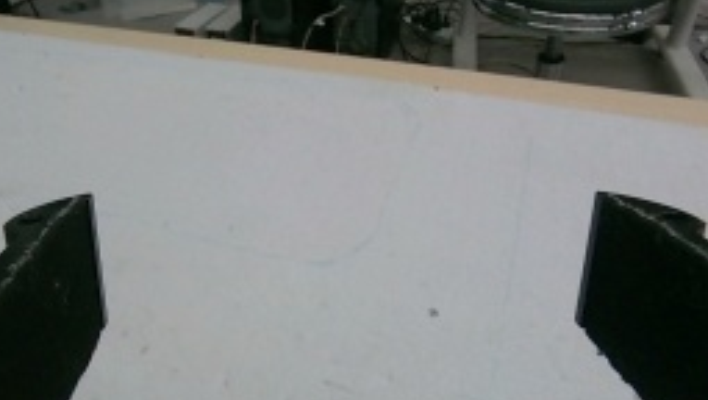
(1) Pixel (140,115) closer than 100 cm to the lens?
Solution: yes
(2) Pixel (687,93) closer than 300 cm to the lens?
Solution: yes
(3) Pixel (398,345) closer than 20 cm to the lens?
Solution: no
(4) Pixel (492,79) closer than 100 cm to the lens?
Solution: yes
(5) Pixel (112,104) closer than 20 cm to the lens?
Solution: no
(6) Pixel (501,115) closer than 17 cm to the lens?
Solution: no
